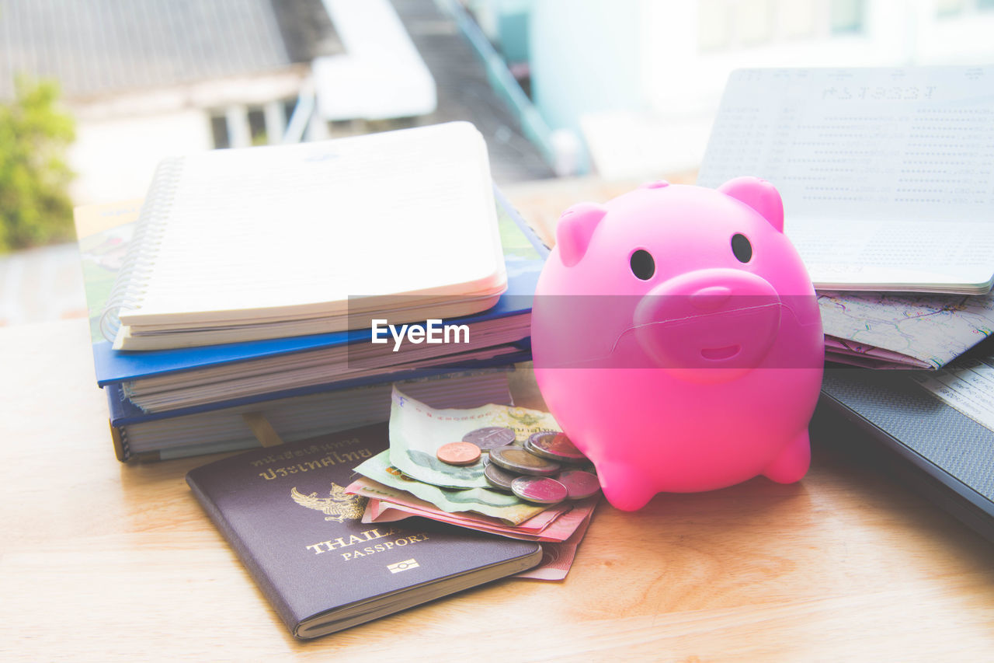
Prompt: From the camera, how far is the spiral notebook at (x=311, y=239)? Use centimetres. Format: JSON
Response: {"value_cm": 54}

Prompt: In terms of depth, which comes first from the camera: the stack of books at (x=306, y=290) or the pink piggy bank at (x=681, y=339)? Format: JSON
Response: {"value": "pink piggy bank"}

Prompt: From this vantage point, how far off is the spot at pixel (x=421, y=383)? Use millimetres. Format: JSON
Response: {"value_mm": 552}

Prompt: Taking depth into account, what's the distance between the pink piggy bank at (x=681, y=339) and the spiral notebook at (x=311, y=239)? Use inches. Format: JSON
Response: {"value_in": 8}

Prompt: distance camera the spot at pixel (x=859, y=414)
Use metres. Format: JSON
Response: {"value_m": 0.47}

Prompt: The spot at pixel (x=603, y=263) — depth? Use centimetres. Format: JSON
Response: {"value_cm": 44}

